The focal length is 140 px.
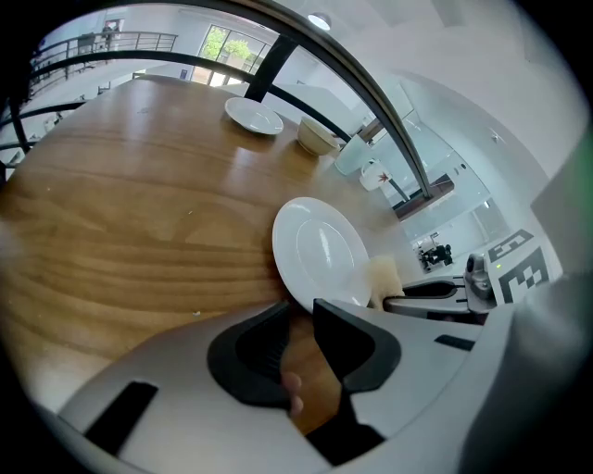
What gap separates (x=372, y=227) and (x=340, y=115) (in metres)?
2.173

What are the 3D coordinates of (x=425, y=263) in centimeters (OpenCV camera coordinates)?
(362.1, 79.5, 317.9)

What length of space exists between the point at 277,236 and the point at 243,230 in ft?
0.103

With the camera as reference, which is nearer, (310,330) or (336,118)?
(310,330)

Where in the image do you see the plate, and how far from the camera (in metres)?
[320,253], 0.156 metres

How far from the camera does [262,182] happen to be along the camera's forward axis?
162 millimetres

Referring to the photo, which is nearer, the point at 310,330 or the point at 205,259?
the point at 205,259

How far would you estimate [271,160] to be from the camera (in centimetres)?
19.5

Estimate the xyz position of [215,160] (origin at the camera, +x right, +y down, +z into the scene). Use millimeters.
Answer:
(-96, -86, 135)

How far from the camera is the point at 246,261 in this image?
0.357ft

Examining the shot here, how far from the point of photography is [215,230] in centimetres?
10.5

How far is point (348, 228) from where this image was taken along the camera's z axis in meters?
0.206

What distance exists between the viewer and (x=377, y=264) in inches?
6.68

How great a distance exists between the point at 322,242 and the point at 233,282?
108 mm

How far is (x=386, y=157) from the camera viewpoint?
10.268 feet

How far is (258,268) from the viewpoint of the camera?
0.368 ft

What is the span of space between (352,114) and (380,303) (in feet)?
8.108

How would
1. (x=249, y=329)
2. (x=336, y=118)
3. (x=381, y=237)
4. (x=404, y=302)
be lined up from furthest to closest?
(x=336, y=118), (x=381, y=237), (x=404, y=302), (x=249, y=329)
